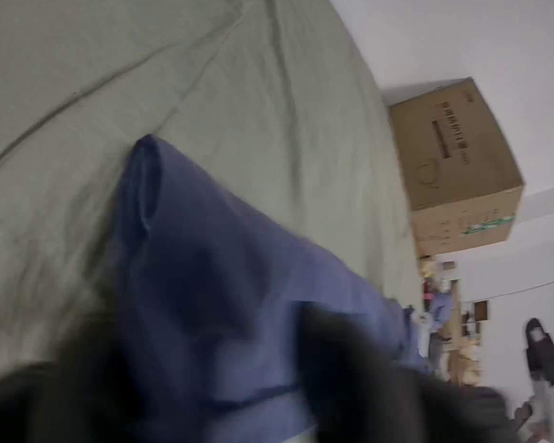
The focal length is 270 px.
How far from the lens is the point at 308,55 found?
33.2 centimetres

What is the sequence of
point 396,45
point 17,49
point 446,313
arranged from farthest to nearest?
point 446,313 > point 396,45 > point 17,49

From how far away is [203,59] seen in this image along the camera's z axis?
0.494 feet

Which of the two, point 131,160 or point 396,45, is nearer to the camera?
point 131,160

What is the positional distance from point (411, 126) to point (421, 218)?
17.09 inches

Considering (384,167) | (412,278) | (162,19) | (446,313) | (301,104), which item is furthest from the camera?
(446,313)

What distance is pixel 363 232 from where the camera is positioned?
374 millimetres

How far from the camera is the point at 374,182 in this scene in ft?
1.62

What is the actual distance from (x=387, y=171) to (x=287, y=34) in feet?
1.57

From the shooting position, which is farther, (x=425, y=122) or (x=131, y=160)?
(x=425, y=122)

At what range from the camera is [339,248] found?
285mm

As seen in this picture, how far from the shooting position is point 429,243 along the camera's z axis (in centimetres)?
118.7

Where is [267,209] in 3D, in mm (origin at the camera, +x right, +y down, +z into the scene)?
(-6, -8, 184)

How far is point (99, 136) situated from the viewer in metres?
0.09

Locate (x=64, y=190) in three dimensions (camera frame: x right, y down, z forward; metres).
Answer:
(-0.076, -0.009, 0.077)

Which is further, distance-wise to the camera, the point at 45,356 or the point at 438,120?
the point at 438,120

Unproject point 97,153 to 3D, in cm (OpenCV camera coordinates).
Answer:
(-7.1, -2.6, 8.9)

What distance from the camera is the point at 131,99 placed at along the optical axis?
10.4 cm

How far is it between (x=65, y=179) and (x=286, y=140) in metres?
0.18

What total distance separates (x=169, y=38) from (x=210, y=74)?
0.121ft

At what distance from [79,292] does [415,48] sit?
1.32 metres

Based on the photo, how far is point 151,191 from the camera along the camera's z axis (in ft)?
0.33

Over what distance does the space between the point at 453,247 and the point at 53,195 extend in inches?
58.60
